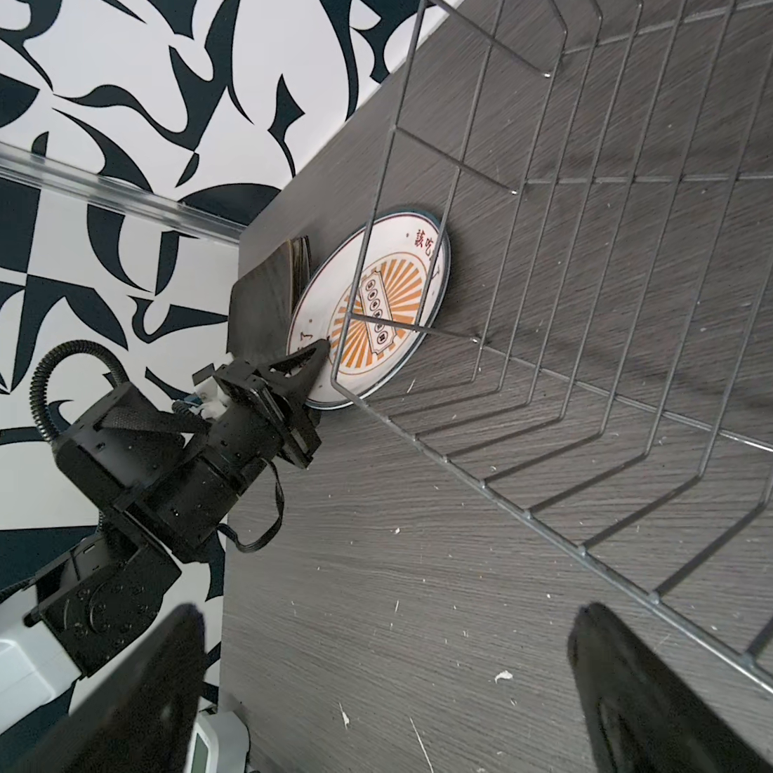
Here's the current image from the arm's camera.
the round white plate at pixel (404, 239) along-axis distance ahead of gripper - 38 cm
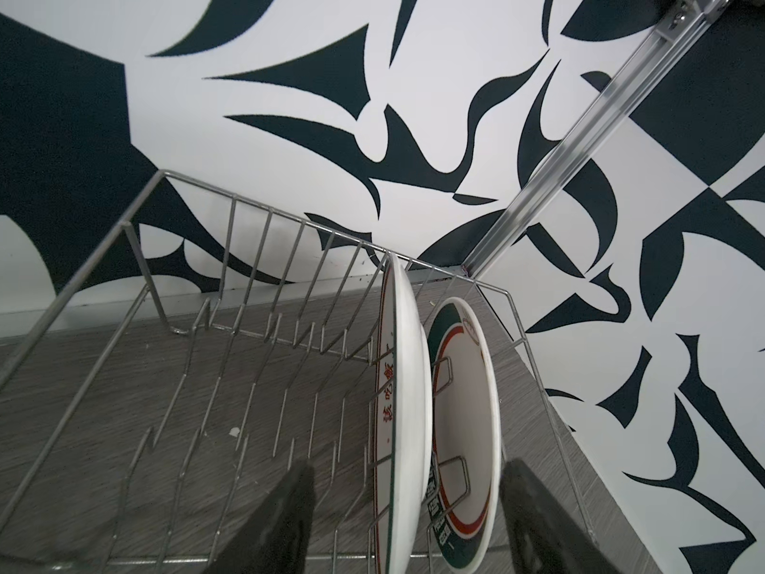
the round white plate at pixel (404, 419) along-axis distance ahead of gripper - 4 cm
